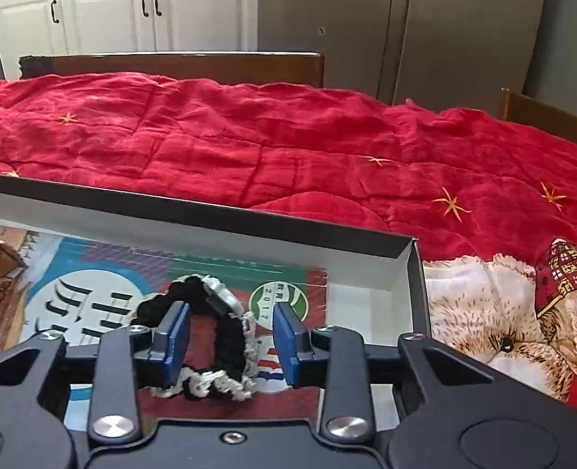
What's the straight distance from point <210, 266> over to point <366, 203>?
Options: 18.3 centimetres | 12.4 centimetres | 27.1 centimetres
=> 12.4 centimetres
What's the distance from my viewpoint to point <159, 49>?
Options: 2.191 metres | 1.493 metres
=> 1.493 metres
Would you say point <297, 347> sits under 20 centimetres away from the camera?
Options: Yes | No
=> Yes
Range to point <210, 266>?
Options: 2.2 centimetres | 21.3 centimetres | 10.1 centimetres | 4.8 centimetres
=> 21.3 centimetres
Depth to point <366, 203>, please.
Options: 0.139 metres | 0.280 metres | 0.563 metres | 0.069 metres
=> 0.280 metres
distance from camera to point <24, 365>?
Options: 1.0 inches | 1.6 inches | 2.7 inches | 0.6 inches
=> 2.7 inches
